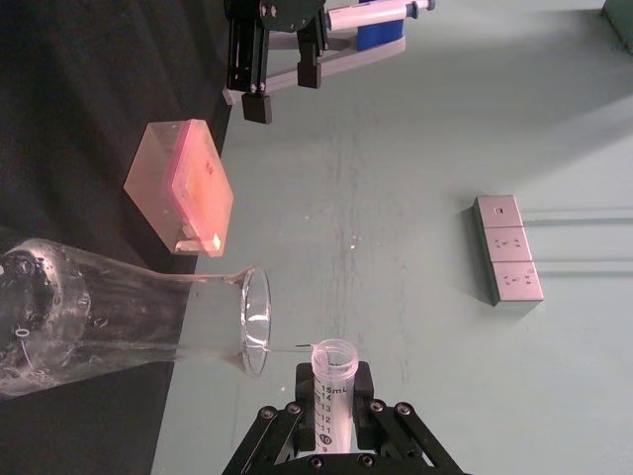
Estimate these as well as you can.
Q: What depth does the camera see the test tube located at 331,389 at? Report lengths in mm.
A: It's roughly 143 mm from the lens.
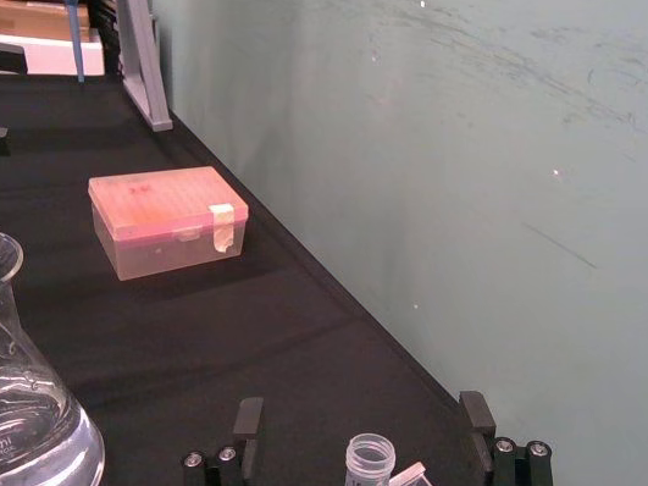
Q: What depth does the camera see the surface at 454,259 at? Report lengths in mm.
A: It's roughly 794 mm from the lens.
